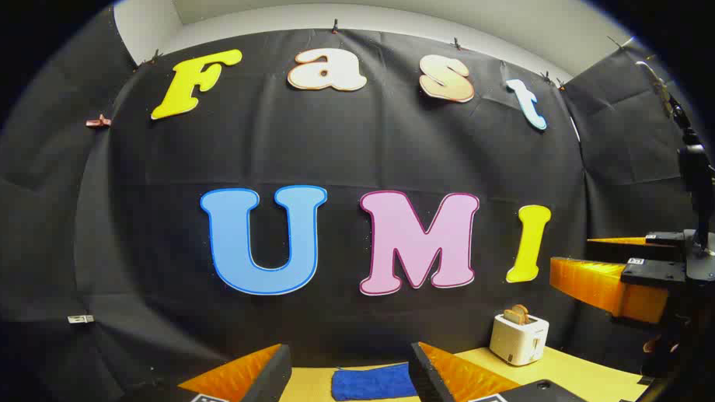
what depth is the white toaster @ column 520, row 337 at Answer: Depth: 55.4 centimetres.
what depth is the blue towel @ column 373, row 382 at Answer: Depth: 55.0 centimetres.
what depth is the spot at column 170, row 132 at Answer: Depth: 58.3 centimetres.
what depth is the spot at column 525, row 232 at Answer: Depth: 71.7 centimetres.
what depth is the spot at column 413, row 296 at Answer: Depth: 65.1 centimetres.
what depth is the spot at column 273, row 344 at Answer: Depth: 58.4 centimetres.
